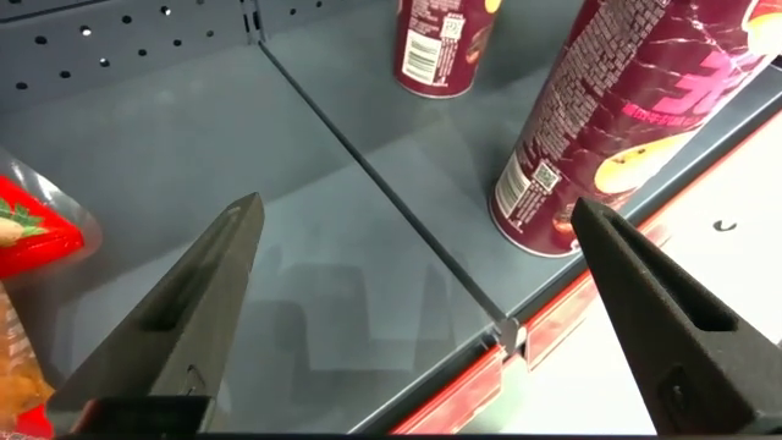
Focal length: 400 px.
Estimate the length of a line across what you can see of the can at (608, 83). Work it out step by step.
Physical size ≈ 6.5 cm
Opposite edges: (567, 40), (676, 152)
Size in the image = √((676 - 567)² + (152 - 40)²) = 156 px
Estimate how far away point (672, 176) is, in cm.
29.8
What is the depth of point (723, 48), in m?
0.12
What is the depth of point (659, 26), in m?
0.13
